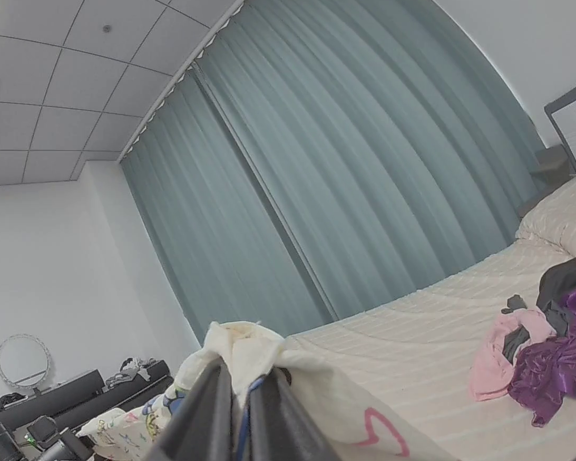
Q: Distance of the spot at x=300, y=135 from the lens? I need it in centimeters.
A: 191.2 centimeters
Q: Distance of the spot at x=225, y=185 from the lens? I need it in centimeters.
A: 227.2 centimeters
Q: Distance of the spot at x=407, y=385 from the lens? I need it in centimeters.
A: 74.5 centimeters
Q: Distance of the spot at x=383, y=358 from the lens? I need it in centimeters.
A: 97.5 centimeters
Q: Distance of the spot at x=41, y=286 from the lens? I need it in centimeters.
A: 198.5 centimeters
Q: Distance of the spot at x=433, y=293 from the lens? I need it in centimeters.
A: 129.1 centimeters
